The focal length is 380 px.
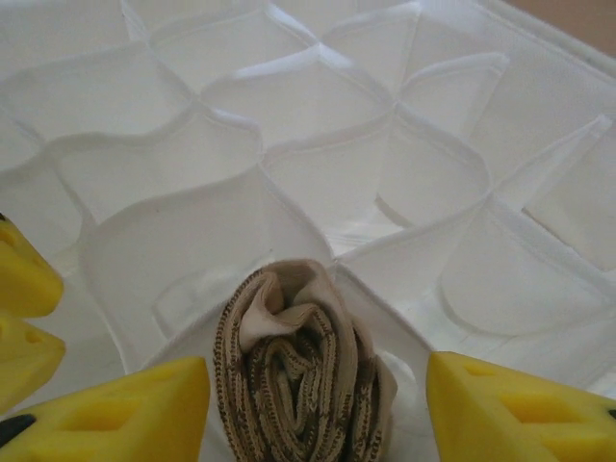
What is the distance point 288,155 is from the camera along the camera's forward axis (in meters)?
0.225

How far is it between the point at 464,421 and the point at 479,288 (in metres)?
0.179

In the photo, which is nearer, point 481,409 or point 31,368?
point 481,409

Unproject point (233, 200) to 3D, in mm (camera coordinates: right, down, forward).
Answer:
(-43, -20, 221)

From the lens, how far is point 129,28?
0.785ft

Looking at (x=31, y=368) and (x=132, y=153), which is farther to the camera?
(x=132, y=153)

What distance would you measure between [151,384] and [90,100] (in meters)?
0.188

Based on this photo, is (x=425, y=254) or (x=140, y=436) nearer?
(x=140, y=436)

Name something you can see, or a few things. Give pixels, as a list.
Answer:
- white fabric organizer (318,115)
- tan-and-brown argyle sock (299,376)

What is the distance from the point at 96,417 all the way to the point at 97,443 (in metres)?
0.017

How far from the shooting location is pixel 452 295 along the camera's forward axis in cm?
23.0

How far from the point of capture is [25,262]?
0.452 ft

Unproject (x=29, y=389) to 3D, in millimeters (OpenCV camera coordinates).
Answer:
(-78, 43, 105)

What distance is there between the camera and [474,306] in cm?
22.7

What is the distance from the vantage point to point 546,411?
6.9 cm

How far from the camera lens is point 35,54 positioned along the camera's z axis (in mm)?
224

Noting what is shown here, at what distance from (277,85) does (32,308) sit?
0.513 feet

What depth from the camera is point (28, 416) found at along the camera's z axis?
0.065m
